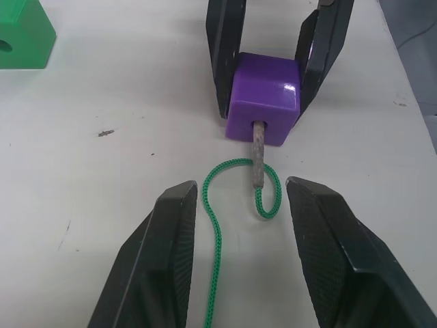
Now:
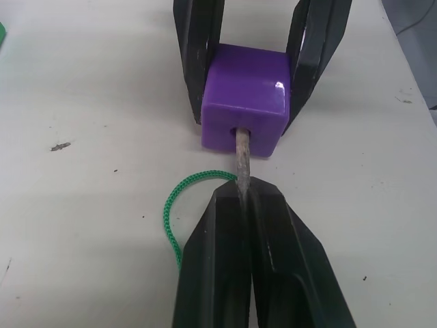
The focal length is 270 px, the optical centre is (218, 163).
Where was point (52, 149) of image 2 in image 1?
[98, 135]
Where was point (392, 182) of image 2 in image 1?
[385, 171]
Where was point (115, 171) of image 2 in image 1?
[152, 154]
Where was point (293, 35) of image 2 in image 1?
[305, 45]
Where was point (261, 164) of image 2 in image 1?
[274, 150]
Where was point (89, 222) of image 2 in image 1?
[131, 195]
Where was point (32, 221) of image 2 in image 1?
[85, 193]
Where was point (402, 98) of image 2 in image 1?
[397, 101]
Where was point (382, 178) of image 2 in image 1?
[377, 168]
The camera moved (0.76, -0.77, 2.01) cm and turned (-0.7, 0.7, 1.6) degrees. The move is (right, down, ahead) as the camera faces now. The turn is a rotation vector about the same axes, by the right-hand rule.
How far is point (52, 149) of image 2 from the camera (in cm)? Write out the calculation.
Same point in image 1: (98, 135)
Lens distortion: small
Without the rotation = (98, 135) rotated by (0.7, -0.7, -1.6) degrees = (93, 135)
Disparity in x = 93 - 52 = 41 px
Pixels from centre = 93 - 218 = -125 px
Depth = (focal length × move right - pixels from centre × move ahead) / disparity = (270 × 0.76 - (-125) × 2.01) / 41 = (205.2 - (-251.25)) / 41 = 456.45 / 41 = 11.1 cm
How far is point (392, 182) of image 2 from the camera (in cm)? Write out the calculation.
Same point in image 1: (385, 171)
Lens distortion: small
Without the rotation = (385, 171) rotated by (0.7, -0.7, -1.6) degrees = (381, 163)
Disparity in y = 163 - 182 = -19 px
Pixels from centre = 163 - 163 = 0 px
Depth = (focal length × move down - pixels from centre × move ahead) / disparity = (270 × (-0.77) - 0 × 2.01) / (-19) = (-207.9 - 0) / (-19) = -207.9 / (-19) = 10.9 cm
